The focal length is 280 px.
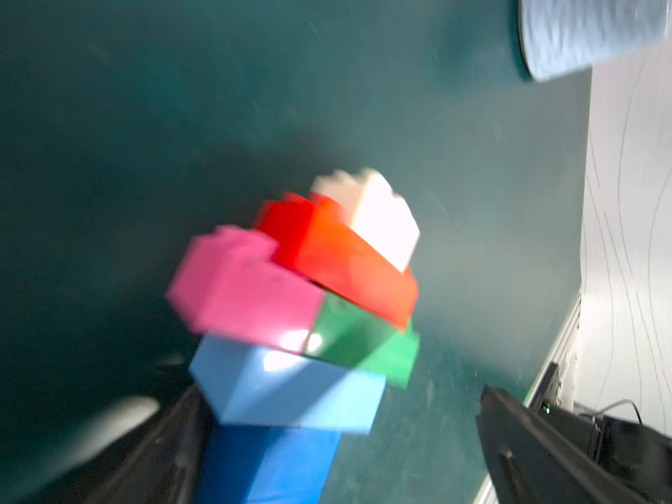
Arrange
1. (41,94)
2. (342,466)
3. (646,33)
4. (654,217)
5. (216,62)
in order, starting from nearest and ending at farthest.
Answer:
(41,94), (216,62), (342,466), (646,33), (654,217)

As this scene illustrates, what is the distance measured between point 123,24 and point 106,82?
0.049 ft

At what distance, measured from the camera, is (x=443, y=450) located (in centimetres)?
23.0

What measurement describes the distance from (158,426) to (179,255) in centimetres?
4.4

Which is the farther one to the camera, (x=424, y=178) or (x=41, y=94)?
(x=424, y=178)

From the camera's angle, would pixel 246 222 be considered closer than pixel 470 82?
Yes

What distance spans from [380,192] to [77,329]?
90mm

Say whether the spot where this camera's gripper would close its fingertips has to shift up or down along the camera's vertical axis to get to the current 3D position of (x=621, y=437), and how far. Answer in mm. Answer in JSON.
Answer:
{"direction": "down", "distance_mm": 173}

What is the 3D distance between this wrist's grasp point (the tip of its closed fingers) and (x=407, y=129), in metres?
0.126

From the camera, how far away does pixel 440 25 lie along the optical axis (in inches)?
6.10

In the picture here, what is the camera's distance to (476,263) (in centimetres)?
22.5

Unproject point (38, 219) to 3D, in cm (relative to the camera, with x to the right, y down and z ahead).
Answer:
(-7.0, -0.7, 6.9)

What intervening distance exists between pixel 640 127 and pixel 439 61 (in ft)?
1.679

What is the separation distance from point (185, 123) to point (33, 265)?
0.164ft

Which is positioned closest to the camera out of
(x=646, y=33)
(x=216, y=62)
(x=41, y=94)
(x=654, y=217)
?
(x=41, y=94)

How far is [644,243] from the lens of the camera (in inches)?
18.67

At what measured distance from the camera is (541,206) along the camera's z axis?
31.9 cm

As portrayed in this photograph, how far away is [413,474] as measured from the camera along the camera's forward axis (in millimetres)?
203

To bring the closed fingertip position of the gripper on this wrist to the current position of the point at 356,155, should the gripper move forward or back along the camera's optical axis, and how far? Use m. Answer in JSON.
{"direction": "forward", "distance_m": 0.032}

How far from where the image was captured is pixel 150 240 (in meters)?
0.084

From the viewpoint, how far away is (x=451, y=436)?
0.780 ft

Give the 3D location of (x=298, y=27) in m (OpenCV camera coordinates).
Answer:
(-0.013, -0.078, 0.103)

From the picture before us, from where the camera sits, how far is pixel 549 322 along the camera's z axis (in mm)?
424

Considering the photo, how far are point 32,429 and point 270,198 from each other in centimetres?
8.5

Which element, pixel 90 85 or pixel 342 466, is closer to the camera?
pixel 90 85

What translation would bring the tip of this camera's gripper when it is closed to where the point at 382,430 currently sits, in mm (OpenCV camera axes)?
(25, 52, 75)

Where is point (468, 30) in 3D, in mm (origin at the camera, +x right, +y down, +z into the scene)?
(85, -133, 174)
